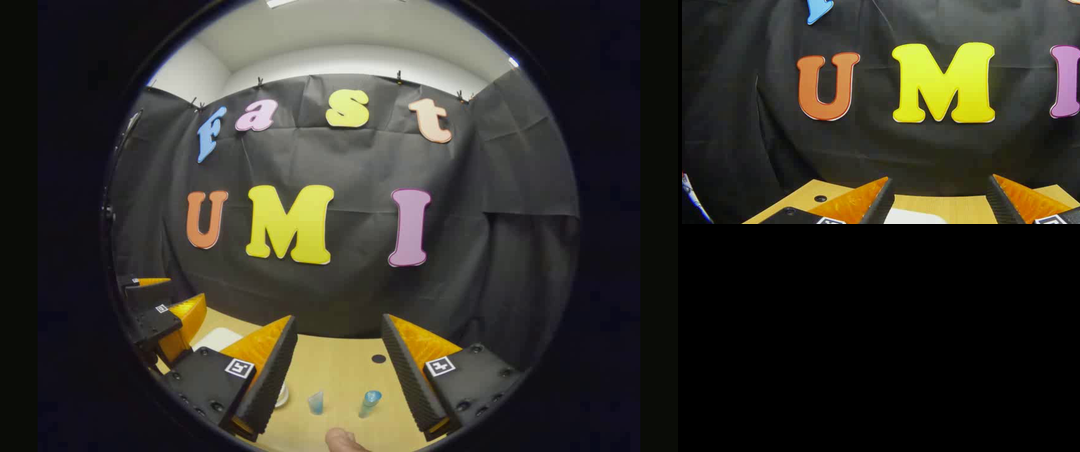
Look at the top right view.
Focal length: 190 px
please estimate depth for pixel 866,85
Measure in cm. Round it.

It's roughly 63 centimetres from the lens.

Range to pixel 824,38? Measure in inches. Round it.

27 inches from the camera.

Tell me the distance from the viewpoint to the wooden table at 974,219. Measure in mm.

Maybe 440 millimetres.

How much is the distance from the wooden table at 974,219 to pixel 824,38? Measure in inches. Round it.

Approximately 35 inches.

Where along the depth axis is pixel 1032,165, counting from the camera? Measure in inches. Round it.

Roughly 19 inches.

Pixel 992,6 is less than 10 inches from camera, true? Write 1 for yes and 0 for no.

0

